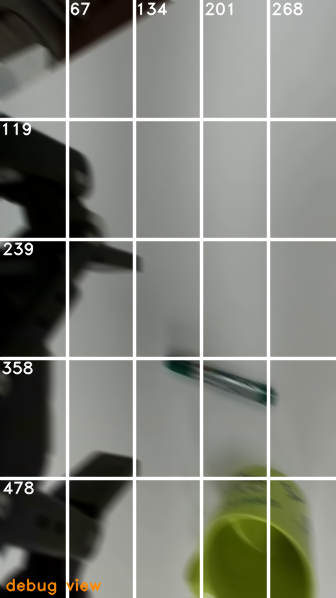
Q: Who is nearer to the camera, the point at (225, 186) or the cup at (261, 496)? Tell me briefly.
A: The closer one is the cup at (261, 496).
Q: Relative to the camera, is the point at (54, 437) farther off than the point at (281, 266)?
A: yep
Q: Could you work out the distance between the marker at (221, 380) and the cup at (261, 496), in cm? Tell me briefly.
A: Best guess: 10.8 centimetres.
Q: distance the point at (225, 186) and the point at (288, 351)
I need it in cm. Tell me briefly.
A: approx 19.3 centimetres
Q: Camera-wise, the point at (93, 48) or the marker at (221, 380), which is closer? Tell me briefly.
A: The marker at (221, 380) sits closer.
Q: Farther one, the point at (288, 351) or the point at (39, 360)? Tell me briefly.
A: the point at (288, 351)
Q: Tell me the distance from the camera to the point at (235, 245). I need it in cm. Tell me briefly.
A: It's roughly 37.8 centimetres from the lens.
